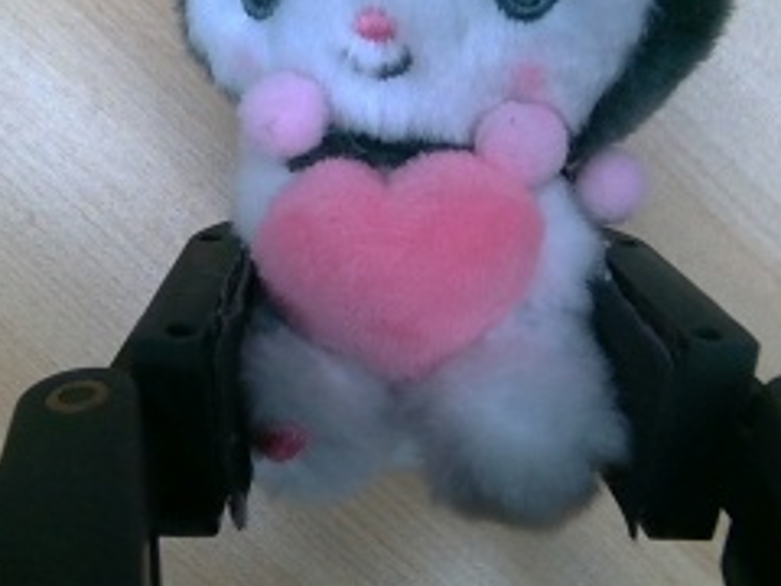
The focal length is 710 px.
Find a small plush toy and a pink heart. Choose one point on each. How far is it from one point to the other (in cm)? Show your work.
Small plush toy: pixel (453, 11), depth ≈ 6.4 cm
Pink heart: pixel (395, 255), depth ≈ 6.4 cm
Difference in the image plane ≈ 2.3 cm
Depth difference = 6.4 − 6.4 = 0.0 cm
Straight-line distance = √(difference in the image plane² + depth difference²) = √(2.3² + 0.0²) = 2.3 cm
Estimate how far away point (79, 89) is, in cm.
14.4
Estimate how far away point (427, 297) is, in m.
0.065
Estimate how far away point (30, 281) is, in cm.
14.9
